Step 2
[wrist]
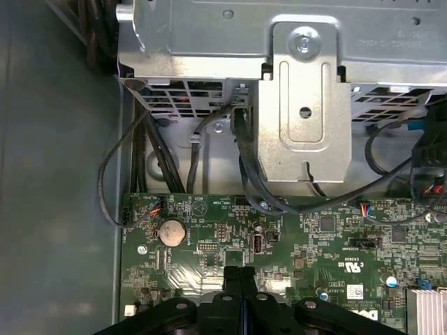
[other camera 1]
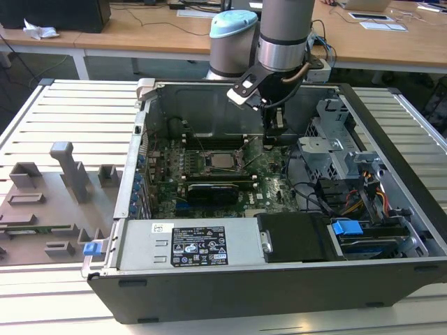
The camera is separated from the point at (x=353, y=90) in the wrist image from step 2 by 15 cm.
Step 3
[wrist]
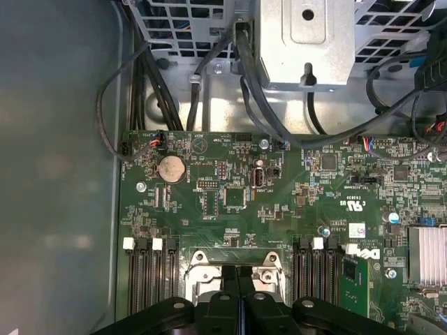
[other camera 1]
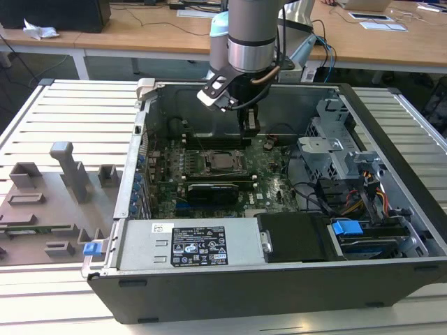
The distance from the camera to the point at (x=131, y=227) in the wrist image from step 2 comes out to 20 cm.
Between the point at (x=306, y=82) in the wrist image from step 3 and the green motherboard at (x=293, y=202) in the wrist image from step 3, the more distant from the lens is the green motherboard at (x=293, y=202) in the wrist image from step 3.
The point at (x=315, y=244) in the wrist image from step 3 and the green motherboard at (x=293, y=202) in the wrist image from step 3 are 4 cm apart.
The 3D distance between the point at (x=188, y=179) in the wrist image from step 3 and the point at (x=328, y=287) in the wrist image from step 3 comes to 13 cm.
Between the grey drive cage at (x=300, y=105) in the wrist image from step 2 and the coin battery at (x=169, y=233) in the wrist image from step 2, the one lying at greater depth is the coin battery.
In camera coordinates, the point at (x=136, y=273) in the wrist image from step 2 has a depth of 22 cm.
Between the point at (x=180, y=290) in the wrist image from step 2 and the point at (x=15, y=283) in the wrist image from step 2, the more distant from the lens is the point at (x=180, y=290) in the wrist image from step 2.
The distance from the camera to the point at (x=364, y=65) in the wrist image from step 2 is 15 cm.
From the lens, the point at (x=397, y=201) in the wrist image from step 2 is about 22 cm away.
